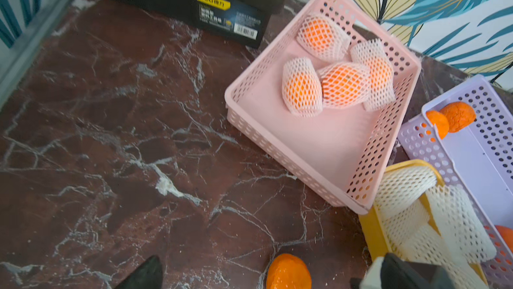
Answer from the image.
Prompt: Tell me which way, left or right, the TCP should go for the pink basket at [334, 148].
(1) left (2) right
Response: (2)

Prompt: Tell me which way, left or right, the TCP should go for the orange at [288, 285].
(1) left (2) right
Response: (2)

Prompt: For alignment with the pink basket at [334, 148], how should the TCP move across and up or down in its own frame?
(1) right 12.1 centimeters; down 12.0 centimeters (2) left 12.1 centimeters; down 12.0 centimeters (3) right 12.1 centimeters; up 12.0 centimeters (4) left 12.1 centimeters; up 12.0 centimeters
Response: (1)

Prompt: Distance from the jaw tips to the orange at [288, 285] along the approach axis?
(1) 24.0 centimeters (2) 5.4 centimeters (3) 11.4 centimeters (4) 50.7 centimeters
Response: (3)

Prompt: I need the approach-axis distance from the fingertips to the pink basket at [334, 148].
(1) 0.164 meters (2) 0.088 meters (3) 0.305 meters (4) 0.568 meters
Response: (3)

